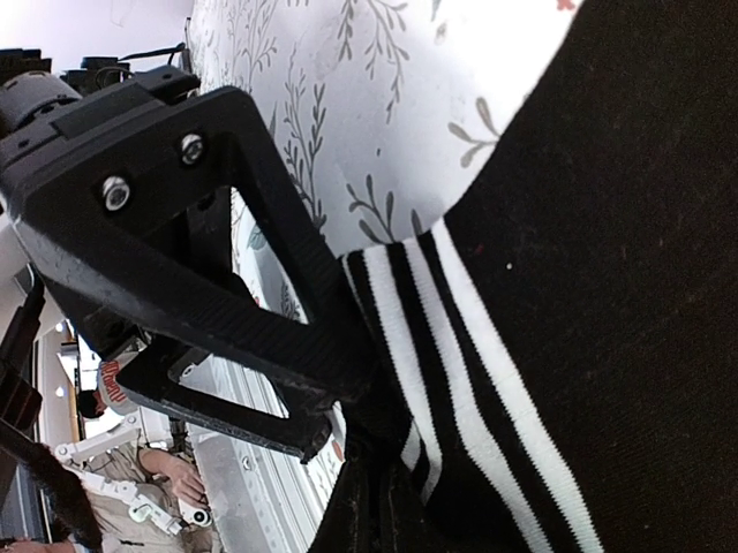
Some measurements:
Can you tell how far the spot at pixel (236,487) is from the camera? (Unit: centimeters) -> 28.0 cm
Depth check: is the spot at pixel (351,116) in front of the spot at pixel (459,407) from the camera's point of view? -> no
The spot at pixel (351,116) and the sock near (600,265): distance? (Unit: centimeters) -> 7.9 cm
Determine whether the spot at pixel (59,97) or the sock near (600,265) is closer to the camera. -> the sock near (600,265)
Can you tell how far the spot at pixel (677,235) is from the camera? (Unit: centimeters) -> 4.2 cm
